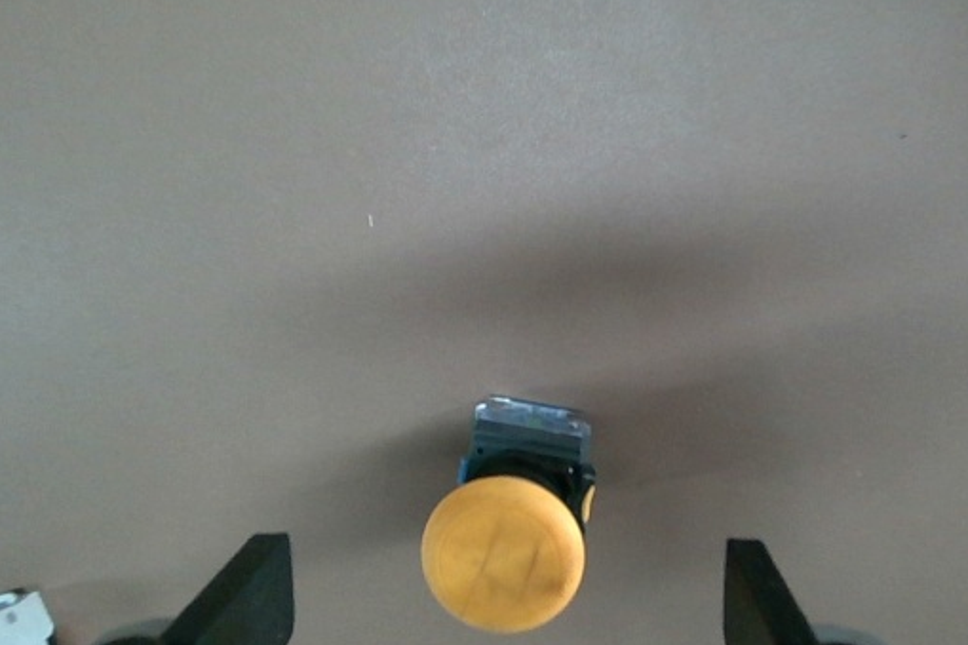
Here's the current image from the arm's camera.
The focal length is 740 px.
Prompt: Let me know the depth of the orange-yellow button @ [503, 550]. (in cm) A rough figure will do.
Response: 17

